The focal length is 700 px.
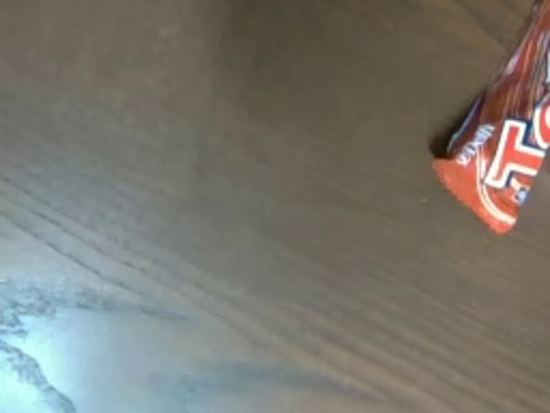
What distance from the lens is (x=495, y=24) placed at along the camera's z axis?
1.139ft

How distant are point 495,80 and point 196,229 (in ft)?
0.548

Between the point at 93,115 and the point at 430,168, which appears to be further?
the point at 430,168

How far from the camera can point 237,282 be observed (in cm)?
34.1

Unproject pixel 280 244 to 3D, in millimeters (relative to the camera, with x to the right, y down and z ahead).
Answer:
(3, 18, 342)

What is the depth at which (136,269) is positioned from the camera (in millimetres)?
334

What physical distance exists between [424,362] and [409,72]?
0.477 ft

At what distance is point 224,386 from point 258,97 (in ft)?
0.457

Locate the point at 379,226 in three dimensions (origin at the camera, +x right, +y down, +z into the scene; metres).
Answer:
(0.052, 0.010, 0.348)

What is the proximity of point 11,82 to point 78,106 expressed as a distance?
3.2 cm

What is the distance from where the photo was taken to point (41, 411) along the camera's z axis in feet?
1.095

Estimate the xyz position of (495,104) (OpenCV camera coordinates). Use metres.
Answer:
(0.107, -0.050, 0.336)

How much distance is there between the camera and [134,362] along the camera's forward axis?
1.108ft

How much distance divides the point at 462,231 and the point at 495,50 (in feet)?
0.306

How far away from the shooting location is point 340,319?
0.349m

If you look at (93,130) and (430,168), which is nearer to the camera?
(93,130)

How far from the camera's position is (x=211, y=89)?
331mm

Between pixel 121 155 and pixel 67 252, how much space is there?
5.1 cm

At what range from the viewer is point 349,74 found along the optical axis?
0.340 m

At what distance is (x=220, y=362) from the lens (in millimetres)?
343
